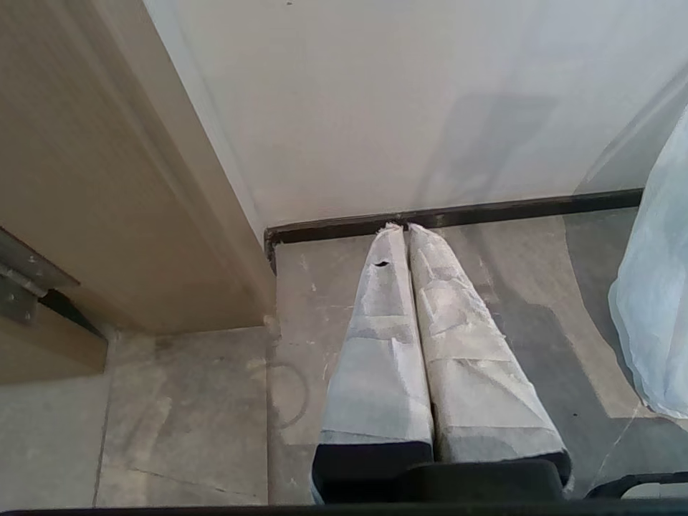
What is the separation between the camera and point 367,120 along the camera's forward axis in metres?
0.600

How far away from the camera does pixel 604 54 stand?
0.528 metres

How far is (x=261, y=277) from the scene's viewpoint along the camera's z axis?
0.692m

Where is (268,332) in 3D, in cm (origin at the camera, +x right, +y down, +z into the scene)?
(-12.0, 12.1, 75.3)

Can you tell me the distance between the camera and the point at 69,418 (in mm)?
705

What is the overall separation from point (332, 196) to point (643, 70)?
1.469 feet

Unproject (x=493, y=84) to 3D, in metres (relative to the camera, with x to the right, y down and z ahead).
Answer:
(0.181, -0.209, 0.559)

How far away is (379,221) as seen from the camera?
2.679ft

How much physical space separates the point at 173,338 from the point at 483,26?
0.615 metres

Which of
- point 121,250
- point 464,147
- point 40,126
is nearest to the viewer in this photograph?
point 40,126

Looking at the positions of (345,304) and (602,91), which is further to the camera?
(345,304)

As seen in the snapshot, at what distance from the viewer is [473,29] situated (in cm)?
48.8

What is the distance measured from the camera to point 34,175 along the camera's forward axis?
1.312ft

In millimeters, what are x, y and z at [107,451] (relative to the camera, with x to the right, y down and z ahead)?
(-340, 278, 680)

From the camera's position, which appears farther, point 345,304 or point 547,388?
point 345,304

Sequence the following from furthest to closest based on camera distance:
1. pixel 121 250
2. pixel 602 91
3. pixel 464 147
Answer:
pixel 464 147 → pixel 602 91 → pixel 121 250

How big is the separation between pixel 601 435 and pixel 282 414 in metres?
0.461

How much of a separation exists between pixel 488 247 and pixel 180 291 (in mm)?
502

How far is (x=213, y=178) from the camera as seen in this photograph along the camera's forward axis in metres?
0.494

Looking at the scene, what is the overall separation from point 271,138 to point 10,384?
0.553 metres

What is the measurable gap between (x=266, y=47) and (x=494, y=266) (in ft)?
1.646

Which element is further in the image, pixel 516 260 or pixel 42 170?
pixel 516 260

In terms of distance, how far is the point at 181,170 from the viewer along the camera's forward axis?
419mm
